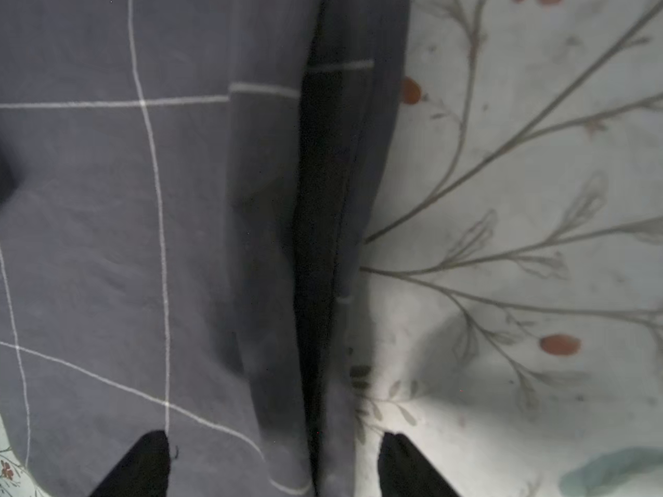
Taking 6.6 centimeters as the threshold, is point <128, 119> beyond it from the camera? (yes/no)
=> yes
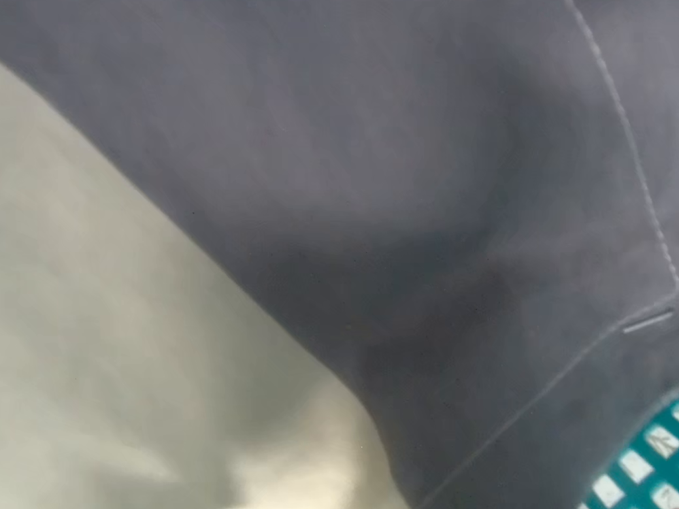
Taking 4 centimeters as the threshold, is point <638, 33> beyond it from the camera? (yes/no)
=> yes
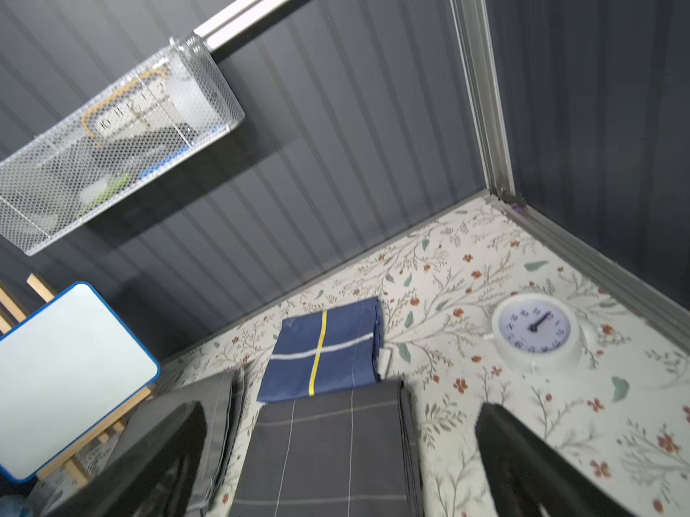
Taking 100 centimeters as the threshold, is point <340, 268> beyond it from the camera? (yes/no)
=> no
